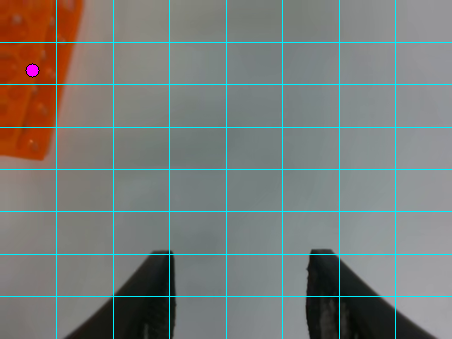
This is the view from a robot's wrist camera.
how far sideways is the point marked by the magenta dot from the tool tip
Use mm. 160 left
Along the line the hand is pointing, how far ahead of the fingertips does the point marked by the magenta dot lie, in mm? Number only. 277
